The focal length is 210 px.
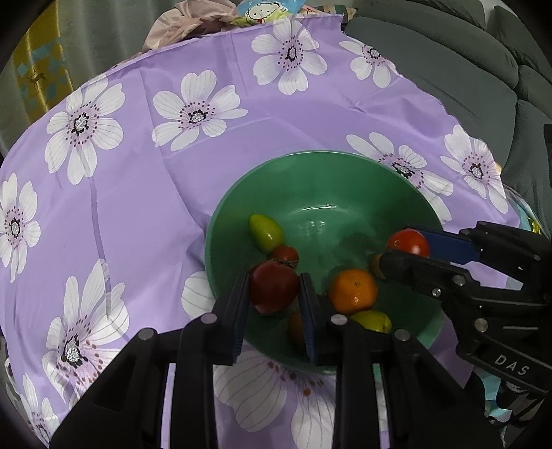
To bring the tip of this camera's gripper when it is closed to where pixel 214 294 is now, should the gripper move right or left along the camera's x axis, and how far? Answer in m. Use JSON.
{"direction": "left", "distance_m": 0.041}

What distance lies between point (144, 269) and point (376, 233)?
276 millimetres

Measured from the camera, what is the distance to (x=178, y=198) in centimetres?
27.0

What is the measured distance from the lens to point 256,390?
0.14 meters

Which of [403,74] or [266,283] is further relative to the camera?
[403,74]

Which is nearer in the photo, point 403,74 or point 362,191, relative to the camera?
point 362,191

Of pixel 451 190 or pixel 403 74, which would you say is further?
pixel 403 74

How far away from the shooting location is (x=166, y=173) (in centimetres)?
31.2

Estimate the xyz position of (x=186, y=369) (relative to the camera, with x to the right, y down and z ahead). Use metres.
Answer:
(-0.027, 0.044, 0.049)

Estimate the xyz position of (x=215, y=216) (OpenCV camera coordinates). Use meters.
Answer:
(-0.051, -0.008, 0.169)

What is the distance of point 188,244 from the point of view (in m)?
0.21

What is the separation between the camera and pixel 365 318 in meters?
0.14

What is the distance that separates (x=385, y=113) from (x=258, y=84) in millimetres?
357

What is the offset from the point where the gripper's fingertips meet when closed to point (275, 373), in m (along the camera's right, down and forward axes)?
(-0.001, 0.081, 0.007)

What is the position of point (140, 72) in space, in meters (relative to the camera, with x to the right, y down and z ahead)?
(-0.323, -0.362, 0.320)

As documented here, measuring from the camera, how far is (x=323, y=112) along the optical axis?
46.3 centimetres

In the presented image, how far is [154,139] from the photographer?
39.2 centimetres

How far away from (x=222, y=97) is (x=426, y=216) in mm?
526

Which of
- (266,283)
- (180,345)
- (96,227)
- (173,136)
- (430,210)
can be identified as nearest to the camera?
(180,345)

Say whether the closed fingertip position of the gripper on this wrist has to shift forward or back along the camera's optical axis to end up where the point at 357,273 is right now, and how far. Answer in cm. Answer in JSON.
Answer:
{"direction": "forward", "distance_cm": 4.1}

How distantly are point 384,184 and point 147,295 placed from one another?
0.28 meters

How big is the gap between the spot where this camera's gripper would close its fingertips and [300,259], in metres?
0.10

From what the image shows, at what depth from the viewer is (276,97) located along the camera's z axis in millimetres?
500

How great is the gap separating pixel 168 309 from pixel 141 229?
0.13 m

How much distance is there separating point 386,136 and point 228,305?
1.595ft

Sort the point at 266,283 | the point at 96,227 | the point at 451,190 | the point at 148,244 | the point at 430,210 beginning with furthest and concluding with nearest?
the point at 451,190 > the point at 96,227 > the point at 148,244 > the point at 430,210 > the point at 266,283

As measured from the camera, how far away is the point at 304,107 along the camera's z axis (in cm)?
47.1
